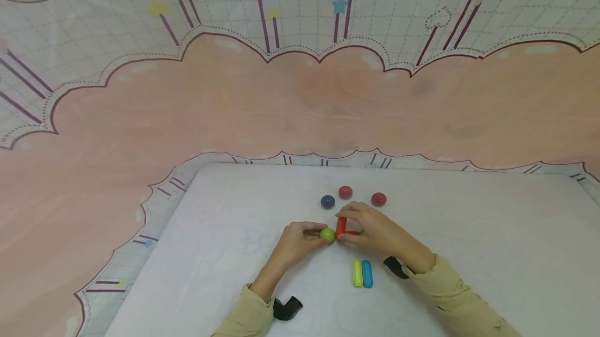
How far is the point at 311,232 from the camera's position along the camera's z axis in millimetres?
493

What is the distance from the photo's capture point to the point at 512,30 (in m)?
0.310

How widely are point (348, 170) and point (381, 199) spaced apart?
0.137 meters

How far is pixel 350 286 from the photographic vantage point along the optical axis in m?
0.430

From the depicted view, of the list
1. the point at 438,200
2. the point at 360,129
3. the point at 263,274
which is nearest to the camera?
the point at 263,274

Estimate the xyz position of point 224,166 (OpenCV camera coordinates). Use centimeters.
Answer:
(-24.6, -0.8, 67.3)

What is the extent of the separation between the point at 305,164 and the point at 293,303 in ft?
1.222

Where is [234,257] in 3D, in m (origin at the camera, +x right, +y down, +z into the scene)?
(-0.154, 0.211, 0.481)

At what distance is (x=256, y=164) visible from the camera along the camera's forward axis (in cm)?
67.2

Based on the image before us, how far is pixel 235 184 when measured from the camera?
2.023 ft

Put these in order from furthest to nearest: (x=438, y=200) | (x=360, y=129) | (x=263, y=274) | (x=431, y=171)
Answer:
(x=431, y=171)
(x=438, y=200)
(x=360, y=129)
(x=263, y=274)

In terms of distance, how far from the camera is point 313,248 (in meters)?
0.450

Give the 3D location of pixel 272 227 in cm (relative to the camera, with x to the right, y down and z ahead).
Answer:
(-7.9, 15.2, 52.4)

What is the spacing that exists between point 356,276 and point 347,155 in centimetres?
30.8

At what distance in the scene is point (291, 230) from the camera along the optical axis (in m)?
0.435

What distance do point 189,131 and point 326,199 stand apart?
14.22 inches

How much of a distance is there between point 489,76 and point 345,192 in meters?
0.360

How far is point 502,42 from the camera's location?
0.323m

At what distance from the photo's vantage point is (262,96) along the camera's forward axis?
1.408 ft

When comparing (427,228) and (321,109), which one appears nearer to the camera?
(321,109)

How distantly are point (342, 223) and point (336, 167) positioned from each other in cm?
21.4

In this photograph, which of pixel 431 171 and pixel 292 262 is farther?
pixel 431 171

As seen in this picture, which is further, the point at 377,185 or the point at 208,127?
the point at 377,185
